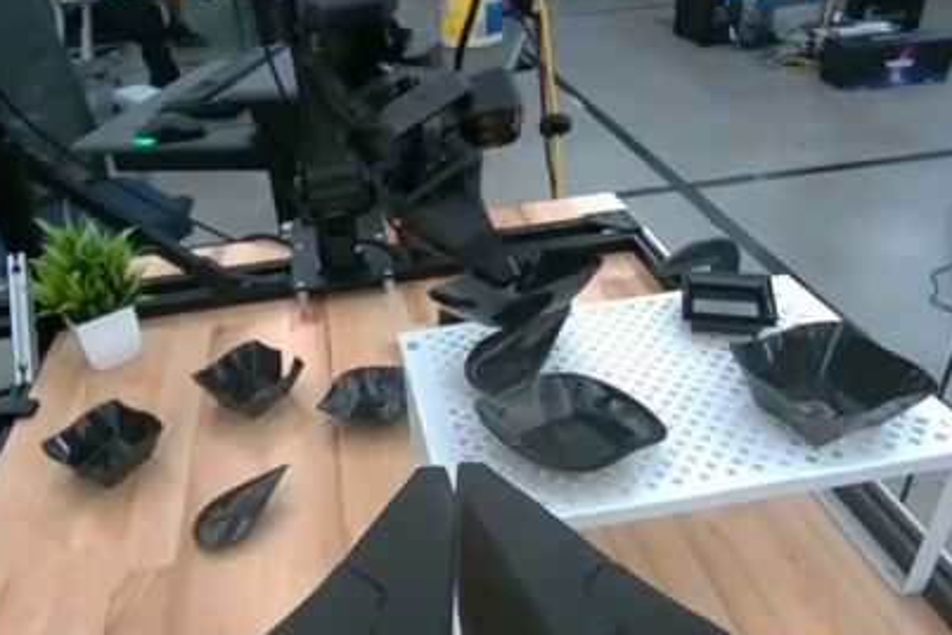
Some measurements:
To fit around the small square black dish at pixel (827,380), the fingers should spread 9.2 cm.
The actual length of the small glossy black square plate at pixel (564,420) is close to 10.2 cm.
A string stretched from the small square black dish at pixel (827,380) to the small glossy black square plate at pixel (564,420) would measure 17.6 cm.
